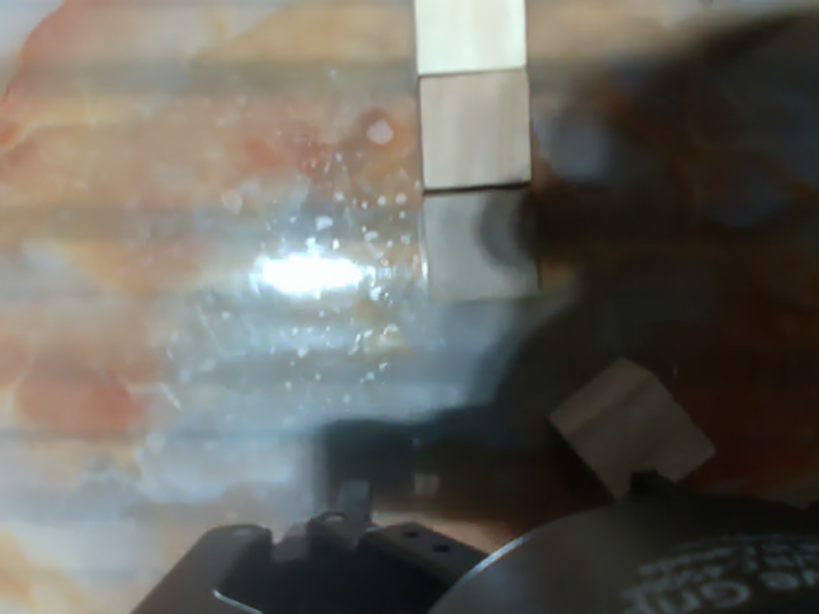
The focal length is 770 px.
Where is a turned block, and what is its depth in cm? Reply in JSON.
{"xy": [630, 423], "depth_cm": 21.2}
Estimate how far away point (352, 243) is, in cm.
24.1
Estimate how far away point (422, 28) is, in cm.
20.7
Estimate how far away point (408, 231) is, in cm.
24.0
